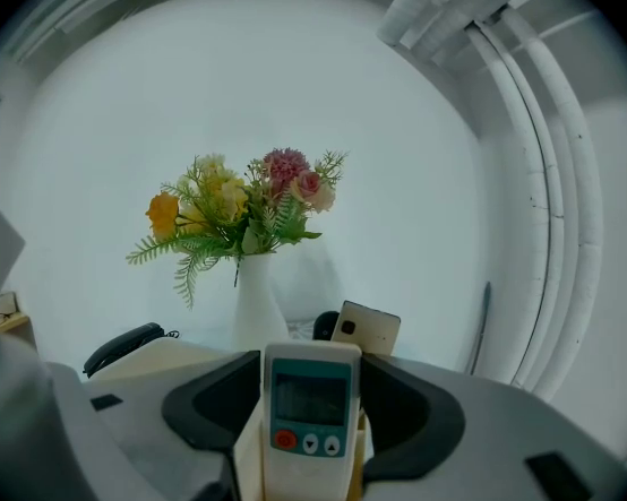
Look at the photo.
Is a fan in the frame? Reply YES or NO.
NO
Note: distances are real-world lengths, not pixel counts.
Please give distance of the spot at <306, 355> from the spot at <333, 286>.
15.4 inches
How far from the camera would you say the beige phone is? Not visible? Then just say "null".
4.0 inches
